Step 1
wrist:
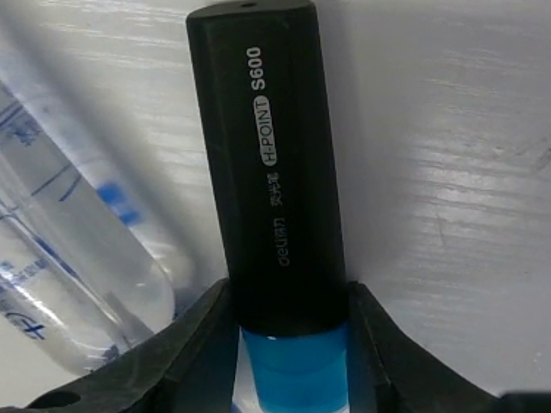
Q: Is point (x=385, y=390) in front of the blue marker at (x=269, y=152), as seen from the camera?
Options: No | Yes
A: Yes
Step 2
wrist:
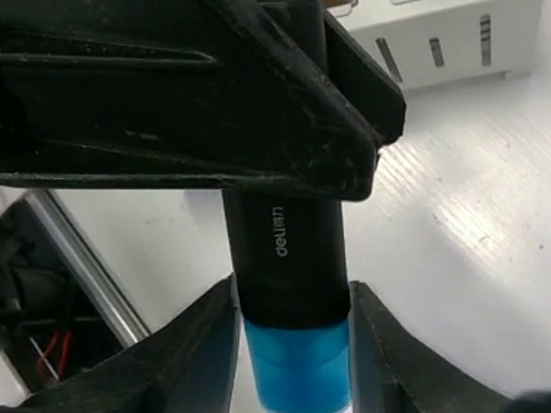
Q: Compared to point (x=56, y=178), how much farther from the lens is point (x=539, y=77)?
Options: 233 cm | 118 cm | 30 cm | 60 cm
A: 30 cm
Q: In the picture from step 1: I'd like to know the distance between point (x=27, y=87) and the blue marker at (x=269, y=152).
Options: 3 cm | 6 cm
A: 6 cm
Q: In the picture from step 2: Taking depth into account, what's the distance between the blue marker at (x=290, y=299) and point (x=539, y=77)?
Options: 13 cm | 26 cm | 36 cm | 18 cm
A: 36 cm
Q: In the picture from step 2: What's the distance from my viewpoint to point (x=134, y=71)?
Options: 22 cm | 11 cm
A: 11 cm
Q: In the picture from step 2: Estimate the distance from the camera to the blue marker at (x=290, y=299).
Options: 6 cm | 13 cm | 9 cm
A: 13 cm
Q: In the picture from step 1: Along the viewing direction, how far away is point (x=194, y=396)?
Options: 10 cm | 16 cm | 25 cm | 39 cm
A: 10 cm
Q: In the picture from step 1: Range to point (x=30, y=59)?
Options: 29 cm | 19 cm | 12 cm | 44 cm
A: 12 cm
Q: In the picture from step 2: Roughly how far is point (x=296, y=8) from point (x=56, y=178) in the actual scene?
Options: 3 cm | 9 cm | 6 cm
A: 6 cm
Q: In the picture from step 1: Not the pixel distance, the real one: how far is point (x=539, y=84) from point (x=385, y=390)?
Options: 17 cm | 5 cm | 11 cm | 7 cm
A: 7 cm
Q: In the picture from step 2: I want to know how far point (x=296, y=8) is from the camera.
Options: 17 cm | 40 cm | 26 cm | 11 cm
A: 11 cm
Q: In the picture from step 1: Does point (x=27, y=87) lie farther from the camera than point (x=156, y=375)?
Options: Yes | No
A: Yes
